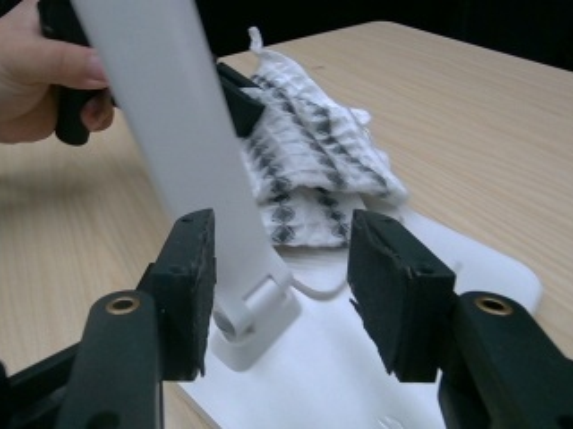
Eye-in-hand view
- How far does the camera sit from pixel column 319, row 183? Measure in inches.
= 8.6
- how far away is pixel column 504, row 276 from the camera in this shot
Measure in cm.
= 21.4
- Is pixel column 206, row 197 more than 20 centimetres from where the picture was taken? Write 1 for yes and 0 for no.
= 0
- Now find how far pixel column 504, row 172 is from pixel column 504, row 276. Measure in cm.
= 13.3
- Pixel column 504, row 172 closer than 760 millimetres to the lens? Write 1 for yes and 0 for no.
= 1
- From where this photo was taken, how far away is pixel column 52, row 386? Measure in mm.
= 58
